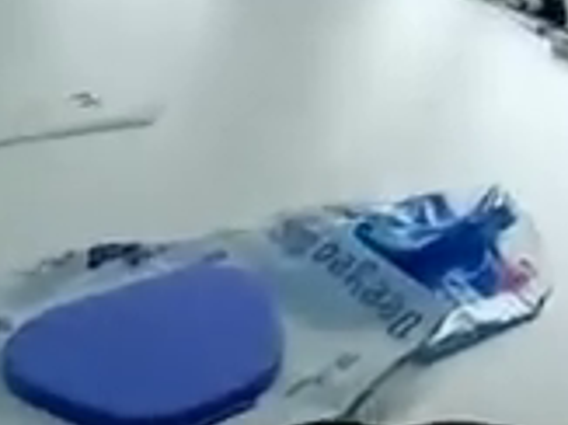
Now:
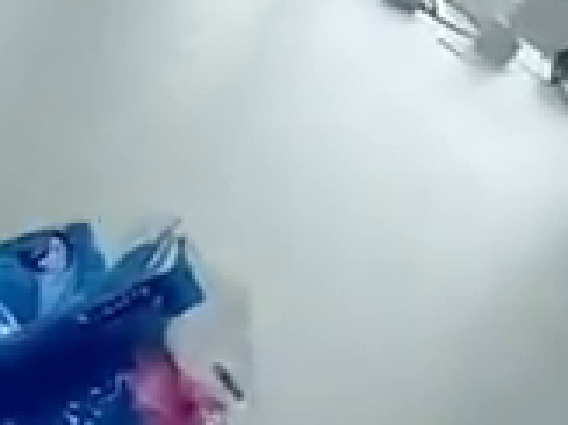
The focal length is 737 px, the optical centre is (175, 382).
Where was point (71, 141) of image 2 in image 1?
[403, 157]
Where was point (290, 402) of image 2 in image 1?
[554, 287]
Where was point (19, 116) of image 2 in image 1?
[369, 142]
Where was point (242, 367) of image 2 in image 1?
[530, 264]
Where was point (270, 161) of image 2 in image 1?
[511, 172]
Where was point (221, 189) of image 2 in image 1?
[490, 186]
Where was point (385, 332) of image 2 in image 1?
out of view
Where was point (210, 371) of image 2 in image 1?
[517, 263]
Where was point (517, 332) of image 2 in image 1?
out of view
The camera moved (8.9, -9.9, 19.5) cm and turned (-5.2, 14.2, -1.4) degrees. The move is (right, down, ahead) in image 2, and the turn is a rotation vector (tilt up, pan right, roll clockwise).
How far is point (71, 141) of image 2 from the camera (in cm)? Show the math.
In image 1: (403, 157)
Lens distortion: too large to triangulate
Estimated depth ≈ 30.5 cm
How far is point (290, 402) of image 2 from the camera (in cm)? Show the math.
In image 1: (554, 287)
Lens distortion: too large to triangulate
Estimated depth ≈ 24.7 cm
